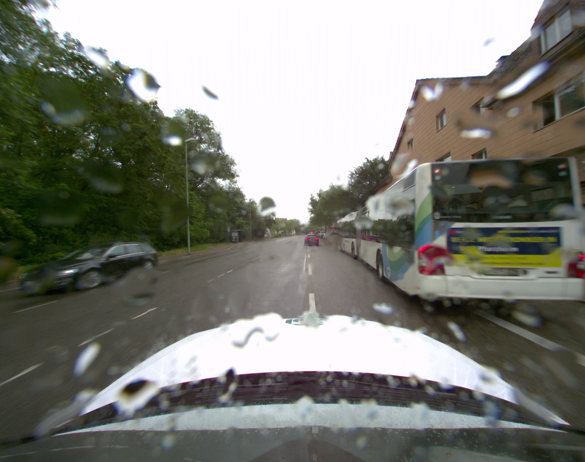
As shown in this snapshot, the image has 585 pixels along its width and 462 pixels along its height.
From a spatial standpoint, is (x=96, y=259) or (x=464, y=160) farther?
(x=96, y=259)

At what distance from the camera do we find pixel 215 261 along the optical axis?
1337 centimetres

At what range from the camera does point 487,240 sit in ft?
12.1

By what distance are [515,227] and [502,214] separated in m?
0.32

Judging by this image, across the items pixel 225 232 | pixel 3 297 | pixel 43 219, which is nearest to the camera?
pixel 3 297

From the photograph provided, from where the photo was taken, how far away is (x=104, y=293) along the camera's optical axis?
20.4ft

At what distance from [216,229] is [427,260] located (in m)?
37.4

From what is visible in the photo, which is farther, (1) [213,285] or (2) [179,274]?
(2) [179,274]

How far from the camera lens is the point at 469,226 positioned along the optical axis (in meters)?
3.72

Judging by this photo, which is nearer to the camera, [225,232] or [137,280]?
[137,280]

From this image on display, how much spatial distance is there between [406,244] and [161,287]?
6.40 metres

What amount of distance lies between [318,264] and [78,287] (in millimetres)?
8619

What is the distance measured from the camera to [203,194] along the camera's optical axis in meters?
40.7

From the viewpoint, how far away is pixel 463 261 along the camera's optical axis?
3753 mm

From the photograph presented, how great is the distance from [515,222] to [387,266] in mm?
2773

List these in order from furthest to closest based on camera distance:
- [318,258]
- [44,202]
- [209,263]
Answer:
[44,202]
[318,258]
[209,263]

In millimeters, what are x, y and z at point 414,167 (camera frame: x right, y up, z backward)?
(2224, 1143, -4122)

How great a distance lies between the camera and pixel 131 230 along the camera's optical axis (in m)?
21.7

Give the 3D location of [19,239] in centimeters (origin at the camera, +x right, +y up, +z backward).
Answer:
(-1431, -44, -1263)

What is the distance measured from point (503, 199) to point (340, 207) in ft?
92.2

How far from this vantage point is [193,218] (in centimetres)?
2808

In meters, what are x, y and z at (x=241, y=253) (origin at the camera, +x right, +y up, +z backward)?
(-4.10, -1.79, -18.69)

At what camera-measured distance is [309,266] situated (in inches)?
405
